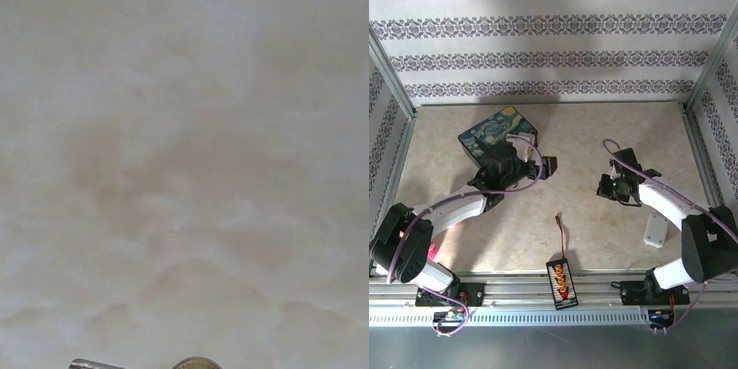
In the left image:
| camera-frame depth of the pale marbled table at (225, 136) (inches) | 5.8 |
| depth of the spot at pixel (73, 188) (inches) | 6.8 |
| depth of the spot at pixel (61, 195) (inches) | 6.9 |
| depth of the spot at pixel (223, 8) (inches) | 5.7 |
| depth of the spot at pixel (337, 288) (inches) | 5.3 |
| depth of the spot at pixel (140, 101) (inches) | 6.3 |
